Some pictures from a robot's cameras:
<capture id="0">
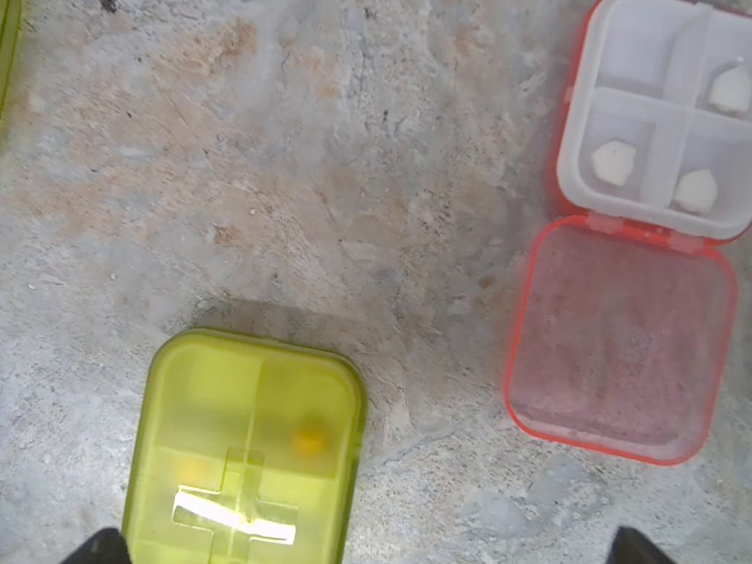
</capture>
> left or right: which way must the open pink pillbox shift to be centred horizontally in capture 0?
left
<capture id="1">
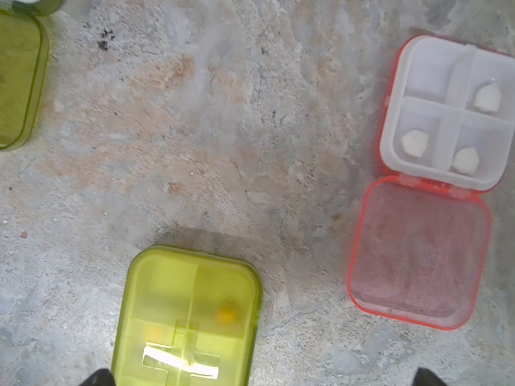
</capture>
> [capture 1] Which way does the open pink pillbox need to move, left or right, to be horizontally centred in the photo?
left
